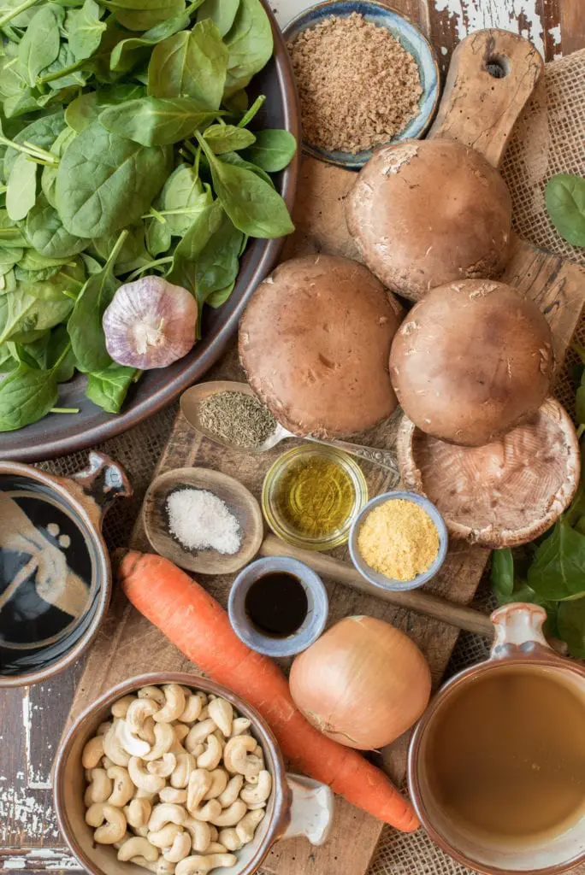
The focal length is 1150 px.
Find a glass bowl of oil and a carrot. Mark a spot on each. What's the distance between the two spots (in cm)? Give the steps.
Glass bowl of oil: at (314, 496), depth: about 67.1 cm
Carrot: at (254, 683), depth: about 65.6 cm
Gap across the image: about 11.1 cm
Depth gap = 67.1 - 65.6 = 1.5 cm
Total distance = sqrt(gap across the image^2 + depth gap^2) = sqrt(11.1^2 + 1.5^2) = 11.2 cm
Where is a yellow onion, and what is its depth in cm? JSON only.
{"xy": [362, 684], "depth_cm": 61.6}
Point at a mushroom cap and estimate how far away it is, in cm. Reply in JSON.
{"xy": [322, 345], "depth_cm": 60.6}
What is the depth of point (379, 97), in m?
0.645
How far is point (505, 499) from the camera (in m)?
0.638
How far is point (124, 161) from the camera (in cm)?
59.2
